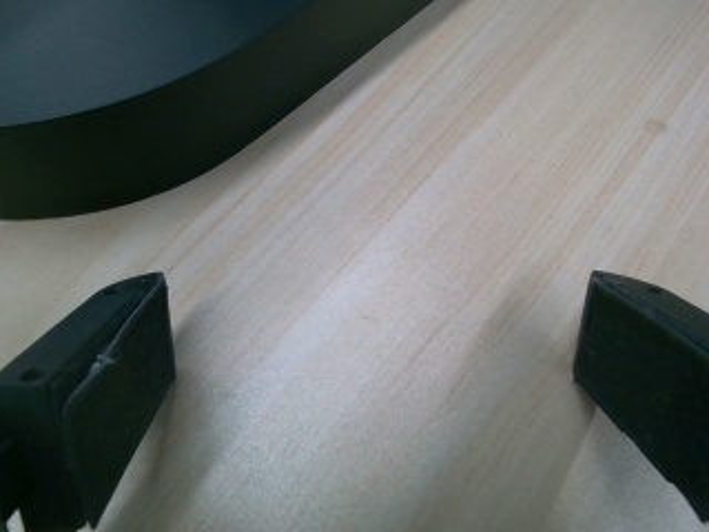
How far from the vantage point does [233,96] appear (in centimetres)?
11.3

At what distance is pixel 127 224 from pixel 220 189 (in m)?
0.025

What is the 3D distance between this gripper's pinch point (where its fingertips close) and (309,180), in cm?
3.5

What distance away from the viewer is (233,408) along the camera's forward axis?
9.8 centimetres

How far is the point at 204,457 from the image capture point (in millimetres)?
93

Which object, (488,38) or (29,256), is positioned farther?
(488,38)

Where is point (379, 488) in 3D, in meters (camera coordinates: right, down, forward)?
(0.005, 0.043, 0.092)

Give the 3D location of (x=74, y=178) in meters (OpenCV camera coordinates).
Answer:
(-0.064, -0.020, 0.106)

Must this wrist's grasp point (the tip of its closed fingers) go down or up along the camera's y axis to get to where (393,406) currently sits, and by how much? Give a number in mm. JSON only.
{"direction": "down", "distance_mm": 21}

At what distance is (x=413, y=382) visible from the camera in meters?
0.102

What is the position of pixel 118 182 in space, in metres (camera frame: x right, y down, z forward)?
(-0.057, -0.020, 0.112)

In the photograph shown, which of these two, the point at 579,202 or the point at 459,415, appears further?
the point at 579,202

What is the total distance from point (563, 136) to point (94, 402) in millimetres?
131

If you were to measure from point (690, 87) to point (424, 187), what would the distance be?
91mm

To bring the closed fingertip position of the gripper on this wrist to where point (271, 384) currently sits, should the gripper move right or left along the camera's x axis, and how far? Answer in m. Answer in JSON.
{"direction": "left", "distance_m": 0.021}

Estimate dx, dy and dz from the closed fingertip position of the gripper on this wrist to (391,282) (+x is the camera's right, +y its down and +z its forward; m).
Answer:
(0.005, -0.004, -0.001)

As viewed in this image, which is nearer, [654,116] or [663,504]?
[663,504]

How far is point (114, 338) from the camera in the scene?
0.224 ft

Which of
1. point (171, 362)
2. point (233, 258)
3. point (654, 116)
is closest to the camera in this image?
point (171, 362)

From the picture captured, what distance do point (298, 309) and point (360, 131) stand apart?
0.055 meters

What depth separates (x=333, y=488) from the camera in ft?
0.302

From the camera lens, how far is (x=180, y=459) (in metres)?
0.092

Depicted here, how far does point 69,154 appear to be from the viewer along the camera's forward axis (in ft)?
0.327

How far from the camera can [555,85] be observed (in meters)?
0.146

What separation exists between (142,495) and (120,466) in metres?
0.025

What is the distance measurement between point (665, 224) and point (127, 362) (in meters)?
0.127

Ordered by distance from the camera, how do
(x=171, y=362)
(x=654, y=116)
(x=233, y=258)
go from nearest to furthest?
(x=171, y=362) → (x=233, y=258) → (x=654, y=116)
